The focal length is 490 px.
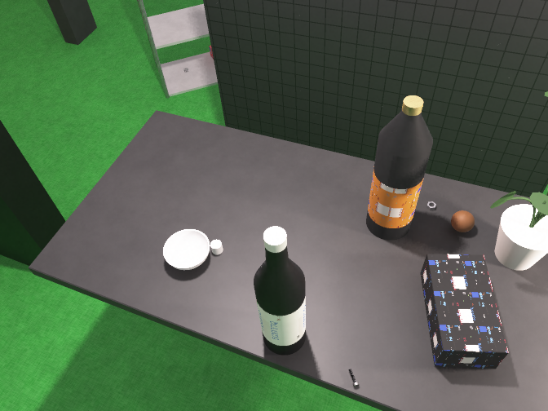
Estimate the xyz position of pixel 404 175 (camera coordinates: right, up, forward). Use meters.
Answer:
(0.218, 0.050, 0.822)

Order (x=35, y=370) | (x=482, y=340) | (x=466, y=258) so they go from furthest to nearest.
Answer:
(x=35, y=370) > (x=466, y=258) > (x=482, y=340)

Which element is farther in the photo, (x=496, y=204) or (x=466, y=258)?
(x=466, y=258)

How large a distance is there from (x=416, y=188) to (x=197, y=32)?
1.789 meters

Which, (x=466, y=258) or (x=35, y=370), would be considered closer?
(x=466, y=258)

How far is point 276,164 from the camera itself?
1.118 m

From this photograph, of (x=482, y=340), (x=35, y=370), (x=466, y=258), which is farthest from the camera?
(x=35, y=370)

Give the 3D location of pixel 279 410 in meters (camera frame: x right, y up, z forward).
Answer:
(0.016, -0.632, 1.499)

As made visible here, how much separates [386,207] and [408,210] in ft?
0.147

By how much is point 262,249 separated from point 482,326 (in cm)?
41.5

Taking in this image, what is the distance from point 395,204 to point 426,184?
207mm

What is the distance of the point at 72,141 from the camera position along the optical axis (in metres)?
2.332

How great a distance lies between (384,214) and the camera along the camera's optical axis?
915mm

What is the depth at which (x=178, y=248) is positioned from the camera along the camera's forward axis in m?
0.976

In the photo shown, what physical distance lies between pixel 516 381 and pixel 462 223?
0.955 ft

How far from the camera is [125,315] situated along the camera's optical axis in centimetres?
172.9

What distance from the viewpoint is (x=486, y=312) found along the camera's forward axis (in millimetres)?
792

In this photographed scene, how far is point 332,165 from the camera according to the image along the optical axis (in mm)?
1106

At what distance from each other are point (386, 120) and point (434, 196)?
468mm

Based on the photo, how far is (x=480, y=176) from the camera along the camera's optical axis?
1.467m

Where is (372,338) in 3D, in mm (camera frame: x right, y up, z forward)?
(169, -230, 844)

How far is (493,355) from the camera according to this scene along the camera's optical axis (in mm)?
759

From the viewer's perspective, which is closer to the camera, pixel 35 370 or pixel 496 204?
pixel 496 204
